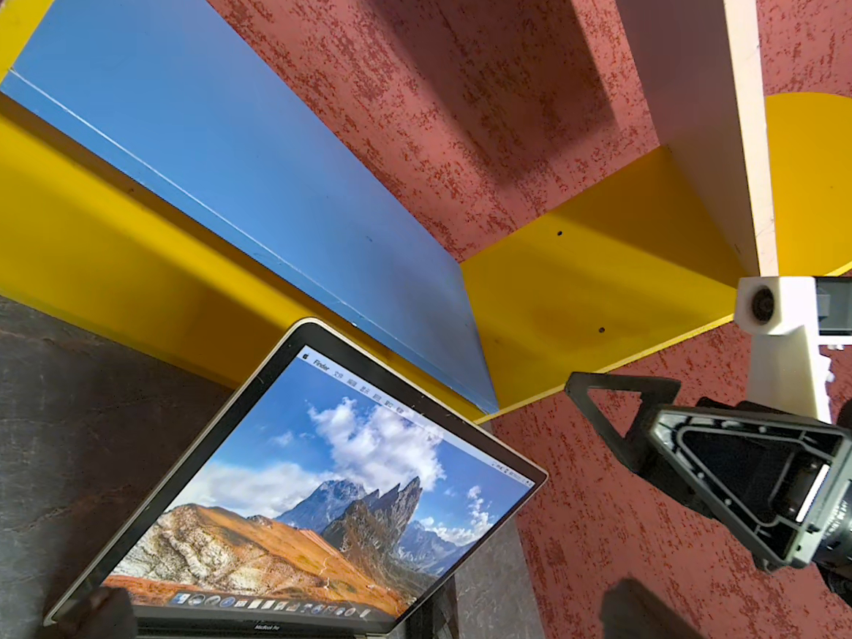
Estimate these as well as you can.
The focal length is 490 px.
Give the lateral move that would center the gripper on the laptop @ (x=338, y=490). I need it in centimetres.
1.6 centimetres to the left

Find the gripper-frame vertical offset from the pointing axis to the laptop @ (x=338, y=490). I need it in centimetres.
13.0 centimetres down

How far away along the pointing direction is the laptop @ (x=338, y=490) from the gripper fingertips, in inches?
approx. 6.4 inches

